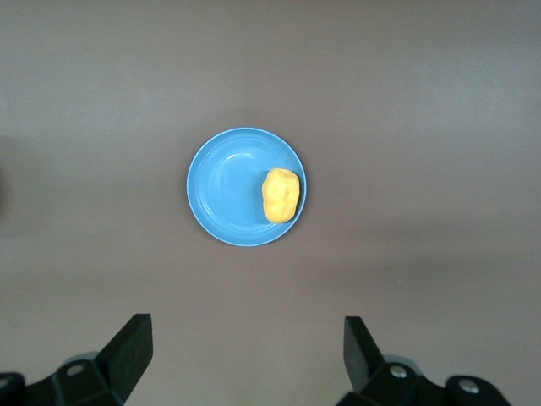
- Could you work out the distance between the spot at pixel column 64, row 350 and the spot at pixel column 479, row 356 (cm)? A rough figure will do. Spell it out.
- seventy-nine centimetres
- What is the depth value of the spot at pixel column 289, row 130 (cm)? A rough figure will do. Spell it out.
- fifty-five centimetres
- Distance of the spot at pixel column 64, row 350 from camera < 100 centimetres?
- yes
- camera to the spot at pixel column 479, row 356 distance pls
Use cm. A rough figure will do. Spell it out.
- sixty-one centimetres
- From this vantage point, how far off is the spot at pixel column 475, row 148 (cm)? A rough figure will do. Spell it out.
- fifty-five centimetres
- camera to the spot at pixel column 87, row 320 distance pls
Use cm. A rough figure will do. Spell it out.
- sixty-one centimetres
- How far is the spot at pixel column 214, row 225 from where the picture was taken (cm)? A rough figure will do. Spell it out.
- fifty-seven centimetres
